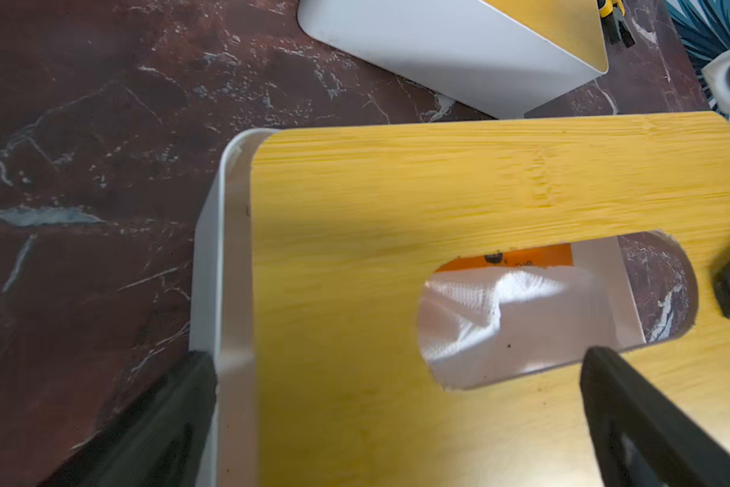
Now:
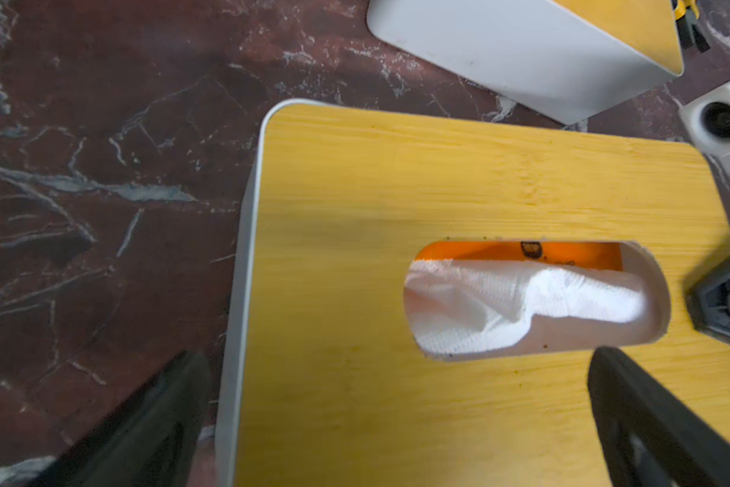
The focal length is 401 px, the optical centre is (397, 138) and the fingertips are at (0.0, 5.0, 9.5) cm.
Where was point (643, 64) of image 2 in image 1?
[570, 61]
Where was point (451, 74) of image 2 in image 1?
[388, 73]
